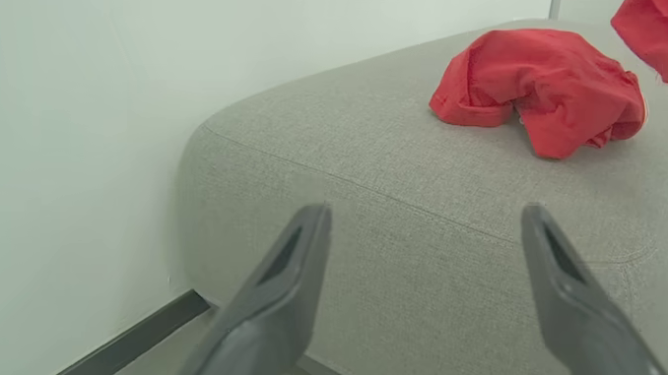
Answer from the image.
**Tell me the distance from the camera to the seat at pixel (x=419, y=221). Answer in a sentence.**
The camera is separated from the seat at pixel (x=419, y=221) by 42.1 centimetres.

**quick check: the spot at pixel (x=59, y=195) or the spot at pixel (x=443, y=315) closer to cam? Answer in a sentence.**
Between the spot at pixel (x=443, y=315) and the spot at pixel (x=59, y=195), the nearer to the camera turns out to be the spot at pixel (x=443, y=315).

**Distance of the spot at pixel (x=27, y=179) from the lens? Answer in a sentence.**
The camera is separated from the spot at pixel (x=27, y=179) by 53.6 centimetres.

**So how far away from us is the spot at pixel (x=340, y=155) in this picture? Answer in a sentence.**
The estimated depth of the spot at pixel (x=340, y=155) from the camera is 48.9 centimetres.

